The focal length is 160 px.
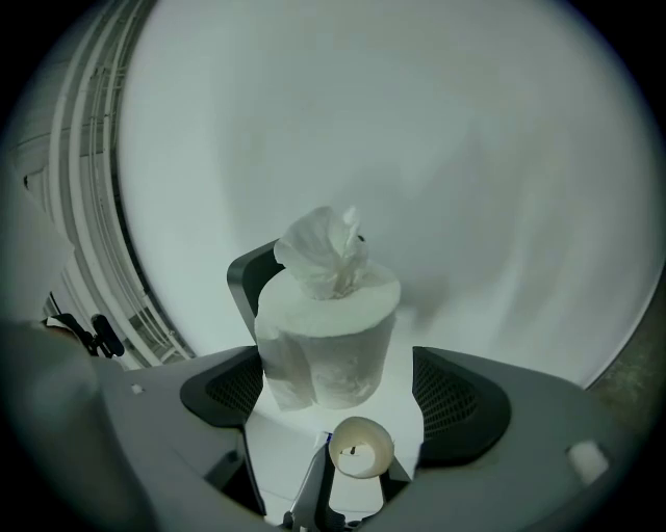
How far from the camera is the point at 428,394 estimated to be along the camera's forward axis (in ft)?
0.18
